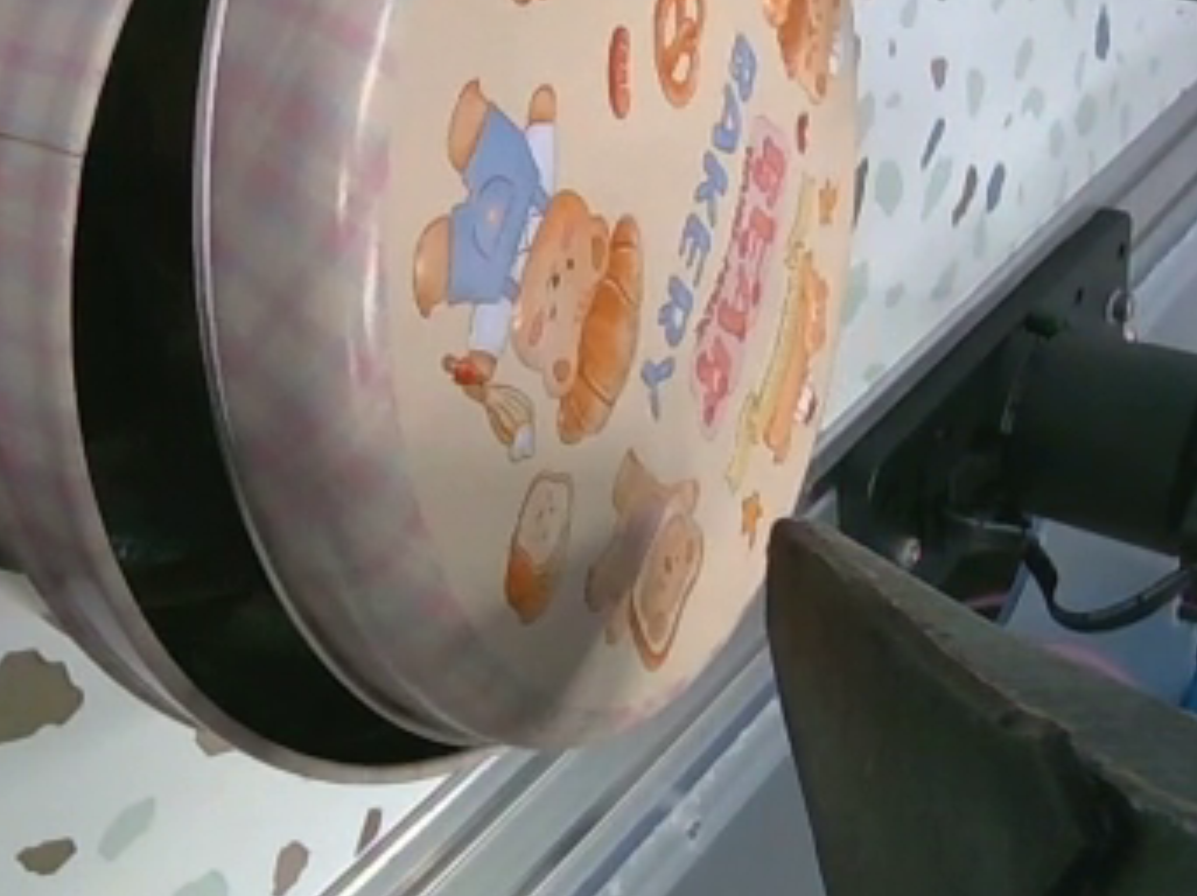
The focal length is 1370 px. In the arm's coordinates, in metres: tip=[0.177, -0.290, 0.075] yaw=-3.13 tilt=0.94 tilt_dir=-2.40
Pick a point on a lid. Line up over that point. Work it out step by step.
Lid: pixel (526, 166)
Spot straight below the gripper: (367, 544)
Error right in the picture ≈ 0.007 m
Error up in the picture ≈ 0.043 m
Picture right, in the arm's axes = (cos(yaw), sin(yaw)) = (cos(-3.13), sin(-3.13)) = (-1.000, -0.012)
Picture up, in the arm's axes = (-sin(yaw), cos(yaw)) = (0.012, -1.000)
Move = error right · picture right + error up · picture up = 0.007 · (-1.000, -0.012) + 0.043 · (0.012, -1.000) = (-0.006, -0.043) m
New position = tip + move = (0.177, -0.290) + (-0.006, -0.043) = (0.171, -0.333) m
Length of the move = √((-0.006)² + (-0.043)²) = 0.043 m
Lined up already (within 0.02 m)? 0.043 ≥ 0.02, so no
